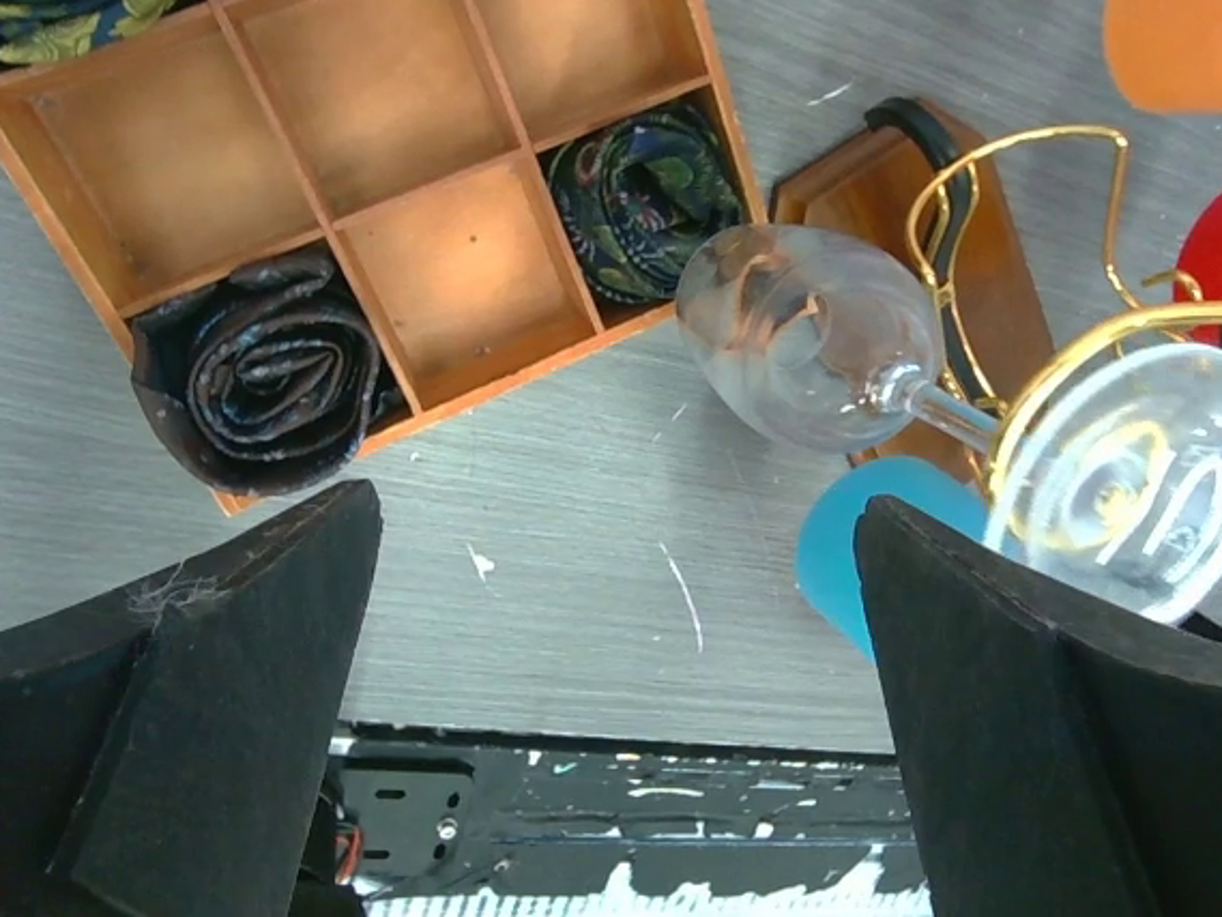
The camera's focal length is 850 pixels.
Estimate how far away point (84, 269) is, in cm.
29.9
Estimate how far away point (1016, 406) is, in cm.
15.9
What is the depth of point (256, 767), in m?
0.100
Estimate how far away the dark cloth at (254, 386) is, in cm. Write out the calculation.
Physical size ≈ 8.3 cm
Opposite edges: (158, 434), (369, 329)
Apparent size = √((369 - 158)² + (434 - 329)²) = 236 px
Depth = focal length × physical size / apparent size = 850 × 8.3 / 236 = 29.9 cm
